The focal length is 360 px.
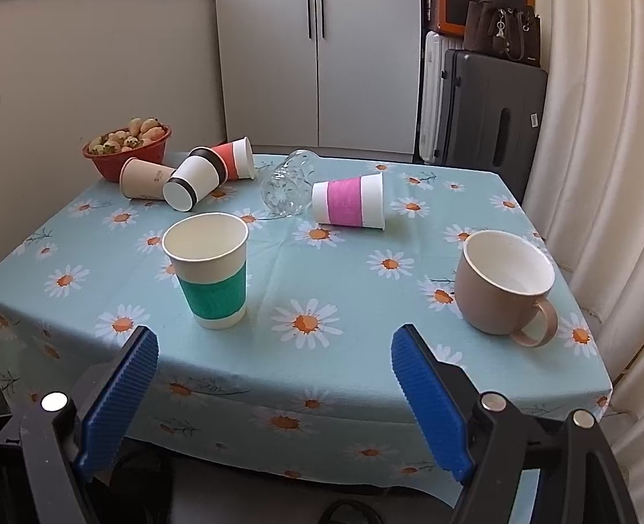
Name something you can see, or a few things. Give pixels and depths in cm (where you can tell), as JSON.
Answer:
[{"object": "black-banded cup", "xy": [191, 182], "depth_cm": 47.4}, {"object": "clear glass", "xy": [286, 185]}, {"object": "red-banded cup", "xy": [235, 158], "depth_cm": 54.0}, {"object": "daisy tablecloth", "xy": [352, 294], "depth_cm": 36.6}, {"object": "tan cup", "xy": [143, 179], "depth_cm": 48.9}, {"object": "beige mug", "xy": [504, 285]}]

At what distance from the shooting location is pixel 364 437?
12.17 inches

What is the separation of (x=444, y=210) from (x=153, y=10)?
48.70 inches

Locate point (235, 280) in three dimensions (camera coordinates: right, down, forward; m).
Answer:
(-0.073, 0.016, 0.295)

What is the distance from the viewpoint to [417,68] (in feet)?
4.836

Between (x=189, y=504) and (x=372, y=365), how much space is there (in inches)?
19.18

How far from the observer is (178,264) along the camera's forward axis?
265mm

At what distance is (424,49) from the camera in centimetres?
141.1

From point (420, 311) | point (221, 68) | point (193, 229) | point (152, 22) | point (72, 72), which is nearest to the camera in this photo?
point (193, 229)

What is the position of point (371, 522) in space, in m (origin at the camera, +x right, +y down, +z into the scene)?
(0.100, 0.434, 0.470)

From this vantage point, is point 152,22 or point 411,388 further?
point 152,22

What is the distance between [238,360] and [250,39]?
1678 mm

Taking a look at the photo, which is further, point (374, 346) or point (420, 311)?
point (420, 311)

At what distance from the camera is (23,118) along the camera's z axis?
563 mm

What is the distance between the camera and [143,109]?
41.92 inches

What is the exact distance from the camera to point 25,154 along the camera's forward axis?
0.597 metres

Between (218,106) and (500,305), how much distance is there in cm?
181.4

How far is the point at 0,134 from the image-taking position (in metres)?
0.504
